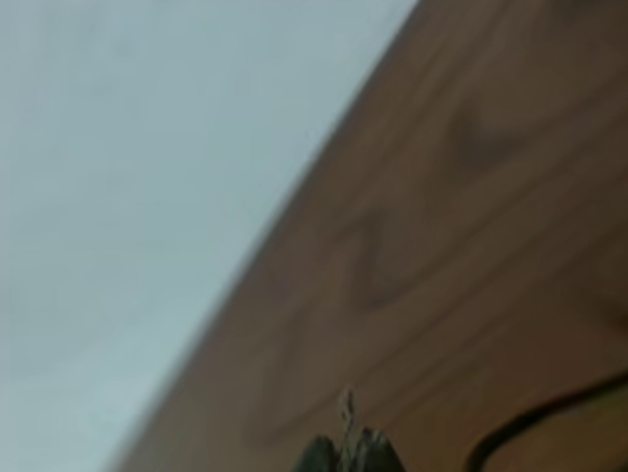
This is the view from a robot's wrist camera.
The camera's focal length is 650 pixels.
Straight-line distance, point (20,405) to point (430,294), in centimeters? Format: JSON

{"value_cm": 35.6}

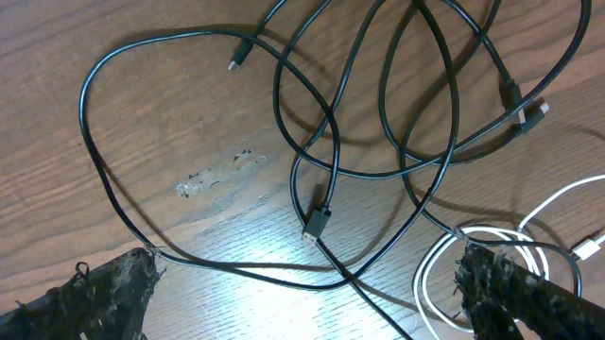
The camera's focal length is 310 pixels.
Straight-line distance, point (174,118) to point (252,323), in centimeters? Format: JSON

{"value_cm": 19.7}

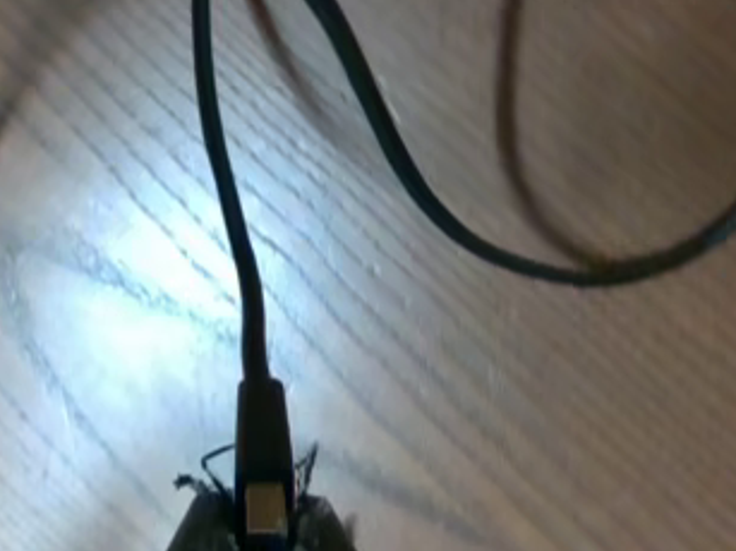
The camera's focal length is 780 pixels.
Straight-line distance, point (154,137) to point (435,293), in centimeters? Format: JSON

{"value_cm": 9.1}

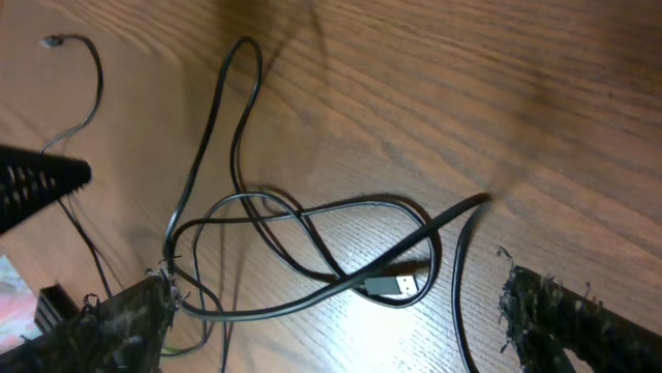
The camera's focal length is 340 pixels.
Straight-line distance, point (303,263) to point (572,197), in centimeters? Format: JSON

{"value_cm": 19.9}

